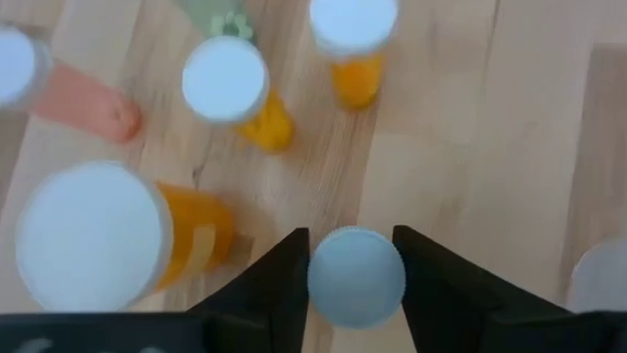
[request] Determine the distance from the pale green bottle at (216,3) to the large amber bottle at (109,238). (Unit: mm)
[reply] Best guess: 120 millimeters.
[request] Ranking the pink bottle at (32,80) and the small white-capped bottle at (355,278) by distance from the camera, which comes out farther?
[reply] Looks like the pink bottle.
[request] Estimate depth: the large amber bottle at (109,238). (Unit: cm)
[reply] It's 9.9 centimeters away.
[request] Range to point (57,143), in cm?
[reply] It's about 18.0 centimeters away.
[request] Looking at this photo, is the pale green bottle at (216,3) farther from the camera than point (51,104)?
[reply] Yep.
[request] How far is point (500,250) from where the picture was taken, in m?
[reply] Somewhere near 0.148 meters.
